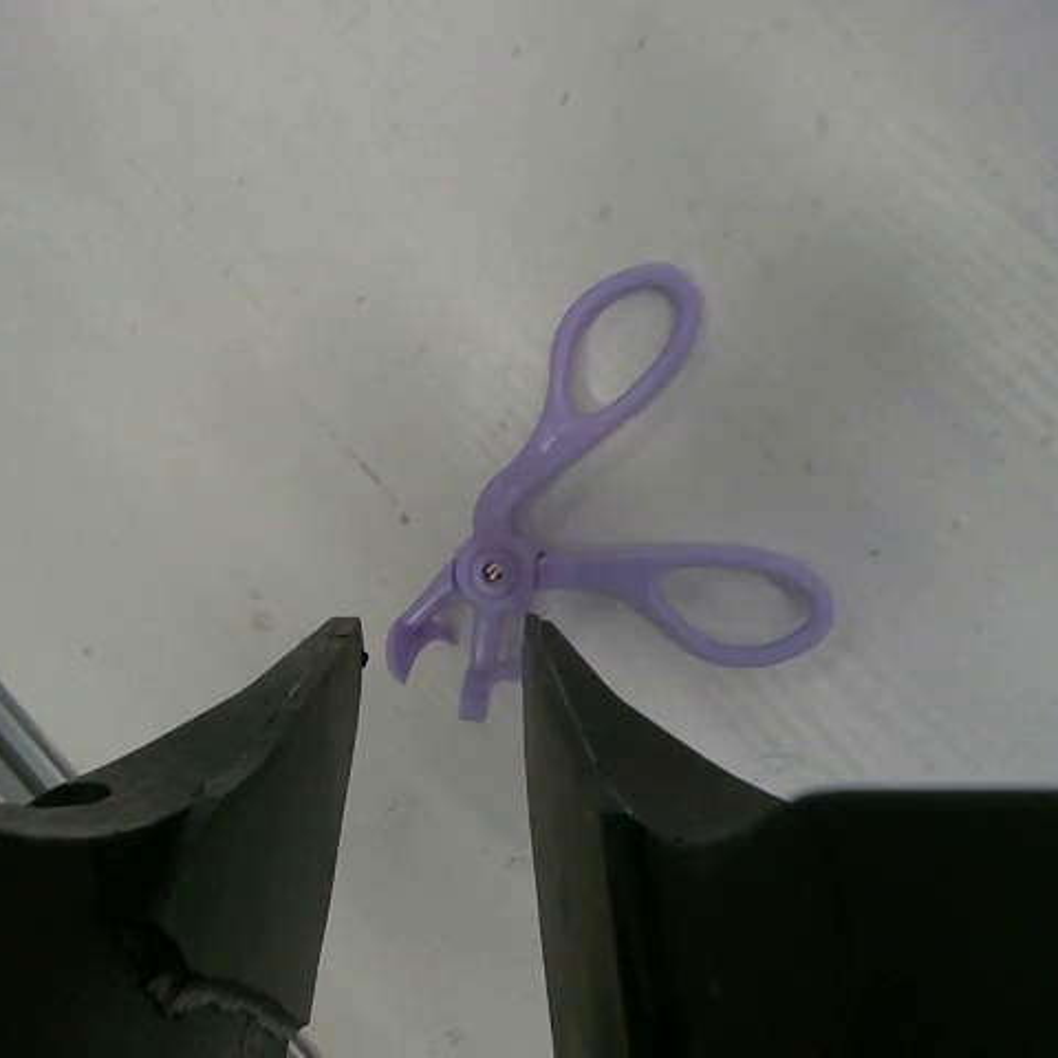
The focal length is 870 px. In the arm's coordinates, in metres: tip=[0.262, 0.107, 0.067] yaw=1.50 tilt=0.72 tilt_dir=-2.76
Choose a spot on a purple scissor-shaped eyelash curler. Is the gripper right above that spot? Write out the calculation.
Purple scissor-shaped eyelash curler: pixel (499, 571)
Going straight down, the gripper lands at: (513, 577)
Gap right in the image ≈ -0.003 m
Gap up in the image ≈ 0.001 m
Image right, in the arm's axes = (cos(yaw), sin(yaw)) = (cos(1.50), sin(1.50)) = (0.071, 0.997)
Image up, in the arm's axes = (-sin(yaw), cos(yaw)) = (-0.997, 0.071)
Move = gap right × image right + gap up × image up = -0.003 × (0.071, 0.997) + 0.001 × (-0.997, 0.071) = (-0.001, -0.003) m
New position = tip + move = (0.262, 0.107) + (-0.001, -0.003) = (0.261, 0.104) m
Length of the move = √((-0.001)² + (-0.003)²) = 0.003 m
Lined up (within 0.02 m)? 0.003 < 0.02, so yes
